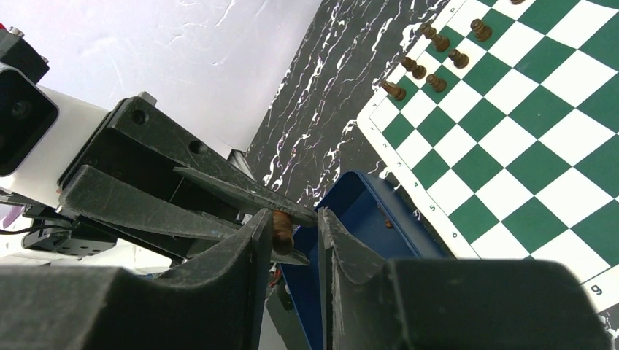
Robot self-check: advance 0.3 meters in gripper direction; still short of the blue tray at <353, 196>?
no
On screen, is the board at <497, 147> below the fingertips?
No.
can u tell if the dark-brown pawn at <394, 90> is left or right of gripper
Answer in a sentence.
Relative to the gripper, the dark-brown pawn at <394, 90> is on the right.
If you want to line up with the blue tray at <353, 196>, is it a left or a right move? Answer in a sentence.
Horizontally, the blue tray at <353, 196> is offset from the gripper to the right.
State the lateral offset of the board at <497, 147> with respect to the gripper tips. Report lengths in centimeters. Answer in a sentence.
Centering the tool tip on the board at <497, 147> calls for a sideways translation of 19.7 centimeters to the right.
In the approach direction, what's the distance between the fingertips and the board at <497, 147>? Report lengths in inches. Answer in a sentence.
Along where the gripper points, the separation between its tips and the board at <497, 147> is 5.5 inches.
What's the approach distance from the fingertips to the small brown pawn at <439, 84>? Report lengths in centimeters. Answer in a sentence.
To be level with the small brown pawn at <439, 84>, the gripper must still advance 23.6 centimeters.
